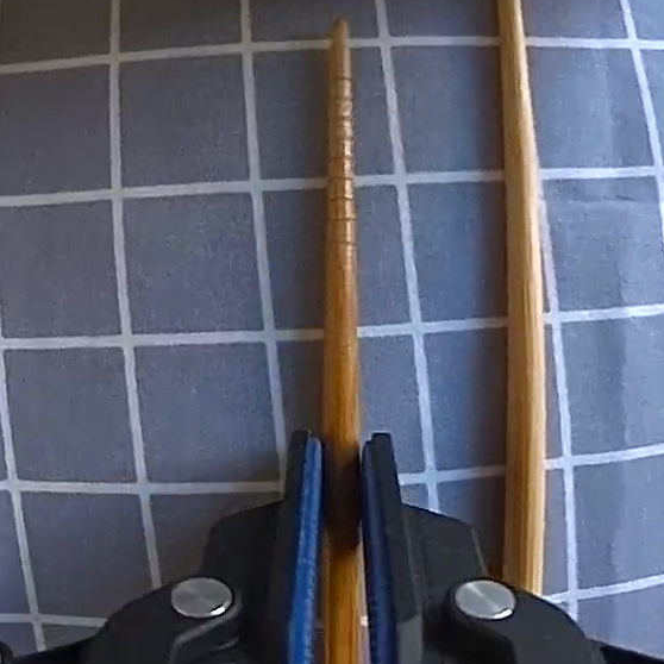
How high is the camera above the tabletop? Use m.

The camera is at 0.131 meters.

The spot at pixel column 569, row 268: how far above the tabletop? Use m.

Its height is 0.000 meters.

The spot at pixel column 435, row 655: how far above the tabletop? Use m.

Its height is 0.054 meters.

